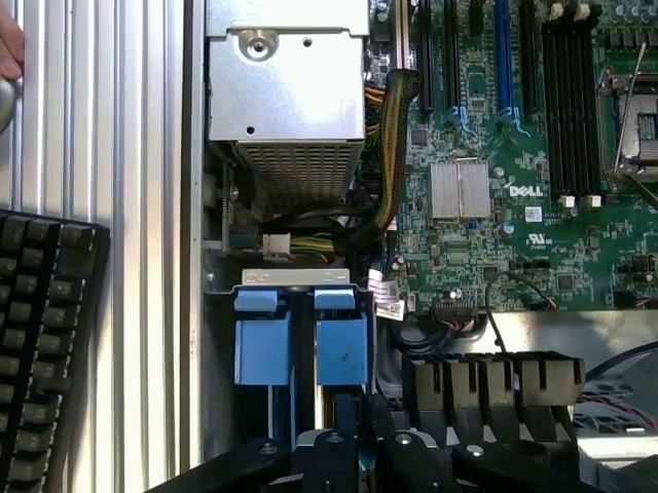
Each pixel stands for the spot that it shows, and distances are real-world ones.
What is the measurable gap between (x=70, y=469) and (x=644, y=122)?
522 mm

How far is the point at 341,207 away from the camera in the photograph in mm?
224

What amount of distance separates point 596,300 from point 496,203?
106 mm

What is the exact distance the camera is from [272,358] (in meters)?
0.163

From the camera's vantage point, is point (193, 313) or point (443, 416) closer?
point (193, 313)

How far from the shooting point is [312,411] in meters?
0.174

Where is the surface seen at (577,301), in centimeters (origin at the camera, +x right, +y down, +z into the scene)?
(18.9, 3.8, 30.4)

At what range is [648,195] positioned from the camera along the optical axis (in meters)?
0.278

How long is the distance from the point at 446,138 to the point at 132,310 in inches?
11.06

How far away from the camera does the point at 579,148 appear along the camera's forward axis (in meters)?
0.307

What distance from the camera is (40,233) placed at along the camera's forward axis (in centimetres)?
28.4

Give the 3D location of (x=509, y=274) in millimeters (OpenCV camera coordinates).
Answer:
(136, 18, 302)

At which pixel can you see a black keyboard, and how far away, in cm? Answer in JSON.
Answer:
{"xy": [41, 340], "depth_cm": 27.9}

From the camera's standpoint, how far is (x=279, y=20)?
161mm

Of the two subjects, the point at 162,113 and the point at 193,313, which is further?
the point at 162,113

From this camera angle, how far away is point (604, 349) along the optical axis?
318 mm

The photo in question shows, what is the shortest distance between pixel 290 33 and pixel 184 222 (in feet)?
0.285

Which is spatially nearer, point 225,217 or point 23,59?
point 225,217
